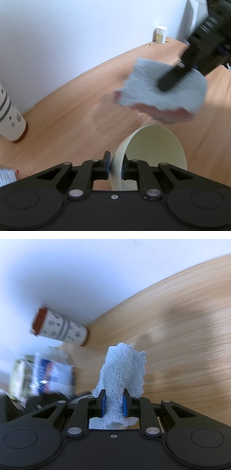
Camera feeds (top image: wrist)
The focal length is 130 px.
the wooden table at (62, 124) camera range - 12.3 inches.
depth of the cream bowl at (156, 153) - 6.4 inches.
the small white jar at (161, 35) observed depth - 19.5 inches.
